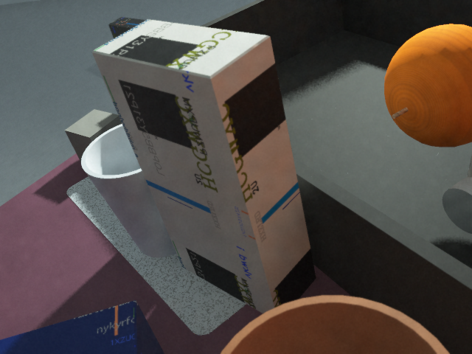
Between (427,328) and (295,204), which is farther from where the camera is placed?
(295,204)

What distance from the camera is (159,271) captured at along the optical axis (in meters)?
0.354

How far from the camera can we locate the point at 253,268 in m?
0.278

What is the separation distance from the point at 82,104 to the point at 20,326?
1.824 m

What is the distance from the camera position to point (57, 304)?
351 millimetres

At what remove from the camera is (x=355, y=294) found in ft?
0.978

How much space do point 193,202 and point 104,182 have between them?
68 millimetres

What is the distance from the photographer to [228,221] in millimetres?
265

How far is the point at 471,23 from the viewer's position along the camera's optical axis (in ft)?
1.445

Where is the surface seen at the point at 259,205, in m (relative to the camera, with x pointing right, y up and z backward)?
(0.011, -0.014, -0.251)

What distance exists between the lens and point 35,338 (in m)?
0.236

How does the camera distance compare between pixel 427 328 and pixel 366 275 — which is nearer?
pixel 427 328

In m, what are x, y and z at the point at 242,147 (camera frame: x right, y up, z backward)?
(0.003, 0.013, -0.229)

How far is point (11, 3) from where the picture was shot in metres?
3.605

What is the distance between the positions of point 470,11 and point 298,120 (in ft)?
0.562

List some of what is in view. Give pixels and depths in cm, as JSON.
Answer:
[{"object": "box", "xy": [214, 154], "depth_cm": 23.5}]

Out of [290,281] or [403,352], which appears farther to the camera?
[290,281]

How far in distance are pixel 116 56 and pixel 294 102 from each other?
268 mm
